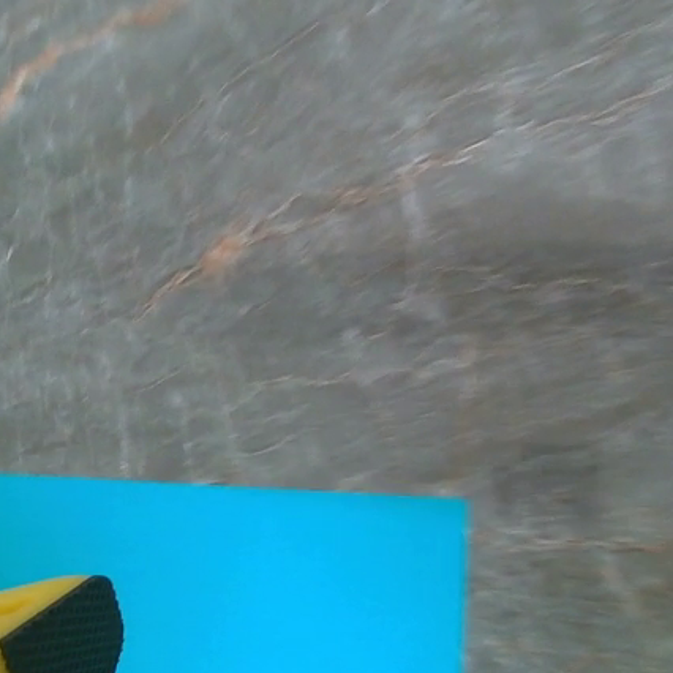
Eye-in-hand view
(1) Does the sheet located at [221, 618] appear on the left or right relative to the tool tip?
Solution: left
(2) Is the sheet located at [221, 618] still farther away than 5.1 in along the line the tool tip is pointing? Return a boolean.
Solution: false
